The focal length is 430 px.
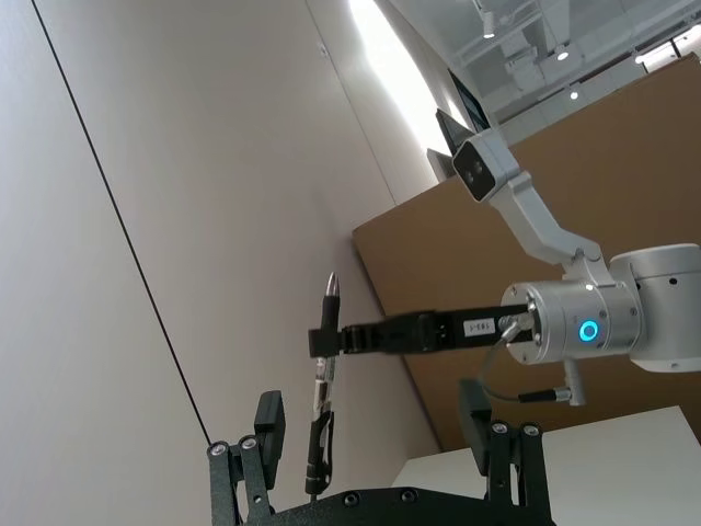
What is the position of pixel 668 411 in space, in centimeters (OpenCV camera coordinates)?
(60.3, 29.5, 81.4)

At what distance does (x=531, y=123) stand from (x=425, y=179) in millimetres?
2720

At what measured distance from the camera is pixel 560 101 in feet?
12.407

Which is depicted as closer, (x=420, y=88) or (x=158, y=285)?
(x=158, y=285)

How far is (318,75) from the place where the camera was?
4.226ft

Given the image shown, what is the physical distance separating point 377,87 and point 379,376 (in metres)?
1.132

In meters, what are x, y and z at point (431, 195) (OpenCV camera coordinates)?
(0.176, -0.137, 0.970)

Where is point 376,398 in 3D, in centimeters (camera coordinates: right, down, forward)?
(4.9, 29.2, 88.9)

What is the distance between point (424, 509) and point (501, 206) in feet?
0.839

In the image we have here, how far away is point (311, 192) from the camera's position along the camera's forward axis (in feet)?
3.242

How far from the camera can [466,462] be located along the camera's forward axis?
815mm

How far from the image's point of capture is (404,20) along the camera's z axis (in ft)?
8.212

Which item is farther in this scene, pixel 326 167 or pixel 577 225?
pixel 326 167

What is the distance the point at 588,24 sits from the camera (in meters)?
3.589

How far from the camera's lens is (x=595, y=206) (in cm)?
82.4

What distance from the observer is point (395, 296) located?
3.362 feet

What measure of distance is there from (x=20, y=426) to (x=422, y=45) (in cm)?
278.0

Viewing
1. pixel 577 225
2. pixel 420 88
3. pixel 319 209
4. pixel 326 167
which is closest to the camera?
pixel 577 225

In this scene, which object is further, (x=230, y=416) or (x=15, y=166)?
(x=230, y=416)

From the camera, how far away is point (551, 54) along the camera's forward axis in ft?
12.346

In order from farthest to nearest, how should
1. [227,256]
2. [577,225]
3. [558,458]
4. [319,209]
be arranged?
1. [319,209]
2. [577,225]
3. [558,458]
4. [227,256]

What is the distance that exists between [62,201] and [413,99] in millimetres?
1748

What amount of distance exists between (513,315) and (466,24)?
10.361ft
